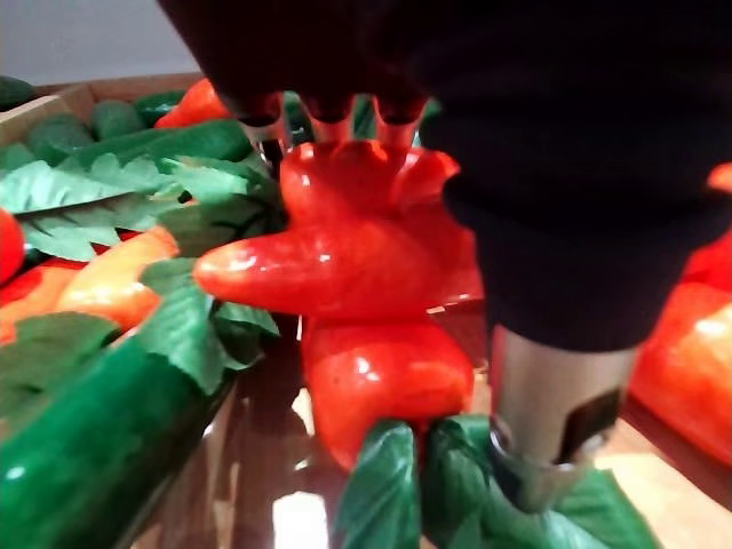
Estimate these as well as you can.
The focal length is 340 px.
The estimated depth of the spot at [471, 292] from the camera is 105 mm.
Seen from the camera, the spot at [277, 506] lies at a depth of 108 mm.
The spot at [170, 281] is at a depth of 113 mm.
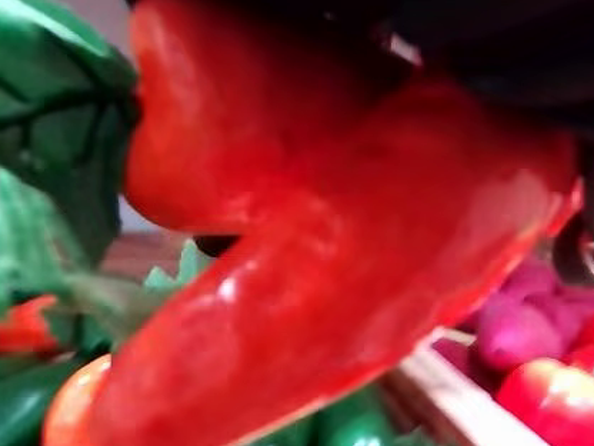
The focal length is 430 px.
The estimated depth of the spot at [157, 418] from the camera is 72 mm.
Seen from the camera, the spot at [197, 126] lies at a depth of 75 mm.
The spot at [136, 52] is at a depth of 78 mm.
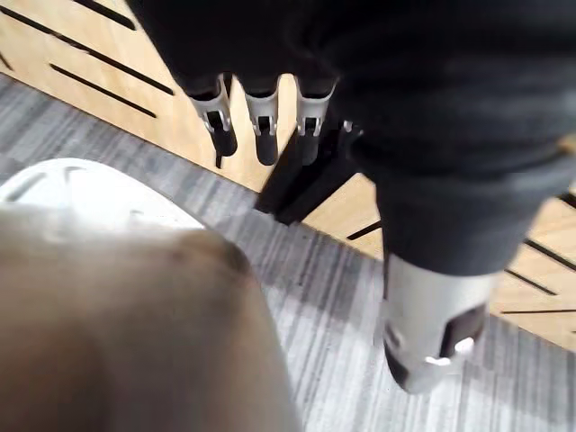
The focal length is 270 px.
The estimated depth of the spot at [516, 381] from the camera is 821 mm.
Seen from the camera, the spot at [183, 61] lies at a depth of 82 mm.
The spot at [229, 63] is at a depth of 80 mm.
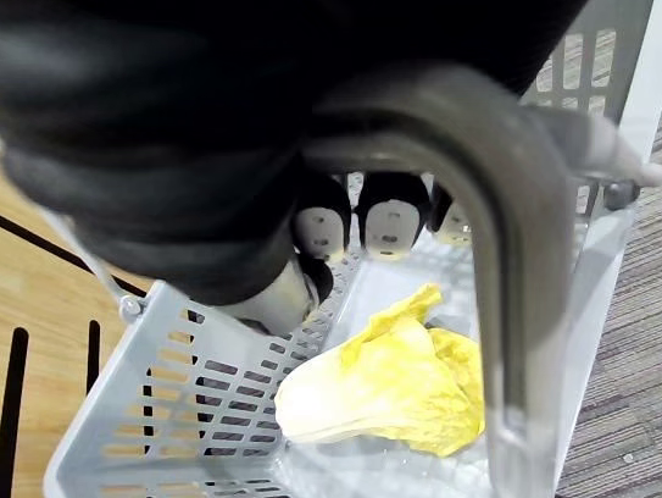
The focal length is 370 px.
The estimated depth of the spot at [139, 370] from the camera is 249 mm.
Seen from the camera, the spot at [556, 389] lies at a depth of 67 mm.
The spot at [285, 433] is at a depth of 304 mm.
